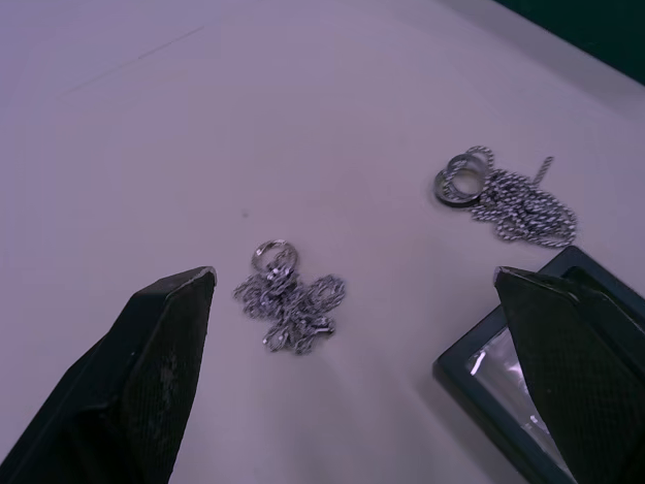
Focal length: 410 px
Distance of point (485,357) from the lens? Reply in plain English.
It's about 147 mm away.
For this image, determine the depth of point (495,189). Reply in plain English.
Roughly 178 mm from the viewpoint.
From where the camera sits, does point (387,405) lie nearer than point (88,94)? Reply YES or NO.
YES
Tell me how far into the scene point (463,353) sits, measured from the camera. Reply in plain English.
It's about 147 mm away.
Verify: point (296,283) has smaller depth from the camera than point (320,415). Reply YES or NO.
NO
